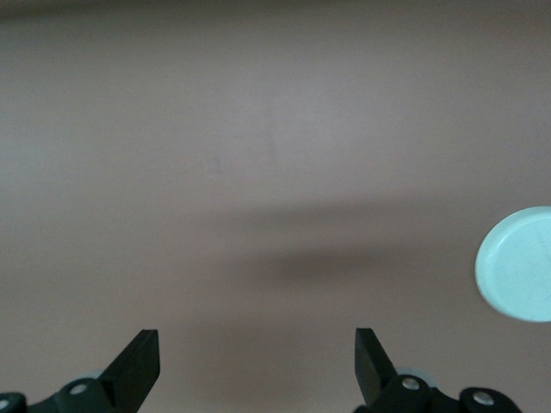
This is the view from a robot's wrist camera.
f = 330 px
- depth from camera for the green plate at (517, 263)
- Approx. 50.6 centimetres
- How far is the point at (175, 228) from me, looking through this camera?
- Approx. 54.7 centimetres
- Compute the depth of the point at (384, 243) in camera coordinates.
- Approx. 52.3 centimetres
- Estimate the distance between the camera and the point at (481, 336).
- Approx. 53.8 centimetres
